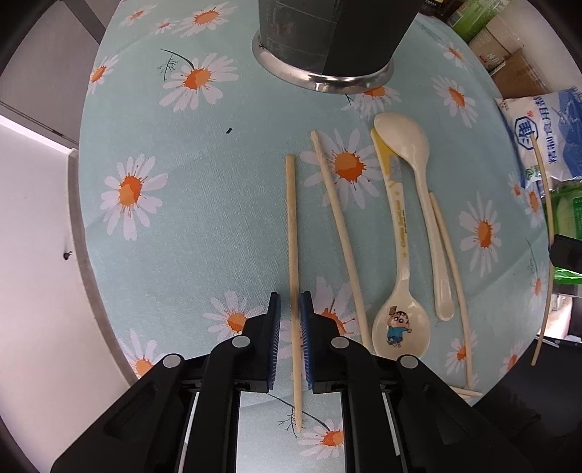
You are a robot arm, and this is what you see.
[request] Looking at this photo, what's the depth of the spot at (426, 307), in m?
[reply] 0.134m.
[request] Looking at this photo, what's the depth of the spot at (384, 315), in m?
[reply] 0.128m.
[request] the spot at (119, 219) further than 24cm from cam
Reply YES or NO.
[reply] NO.
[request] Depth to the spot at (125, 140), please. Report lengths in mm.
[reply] 123mm.
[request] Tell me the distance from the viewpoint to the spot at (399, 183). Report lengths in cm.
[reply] 12.4cm.
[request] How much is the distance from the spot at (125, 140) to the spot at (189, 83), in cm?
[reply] 6.5cm.
